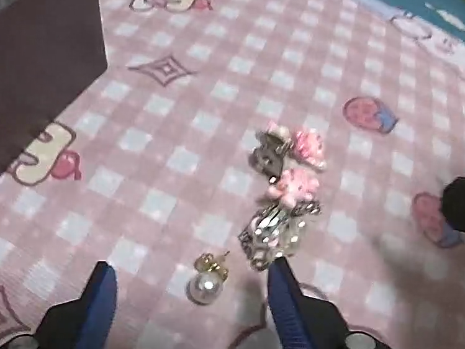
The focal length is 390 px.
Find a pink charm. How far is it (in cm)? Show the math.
Pixel: (296, 188)
Edge pixels: (280, 176), (309, 202)
Apparent span = sqrt((309 - 280)^2 + (202 - 176)^2) = 39 px
Physical span: about 1.6 cm
Distance = focal length * physical span / apparent span = 390 * 1.6 / 39 = 16.0 cm
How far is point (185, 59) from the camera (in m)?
0.202
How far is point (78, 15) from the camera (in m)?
0.155
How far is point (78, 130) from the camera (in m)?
0.173
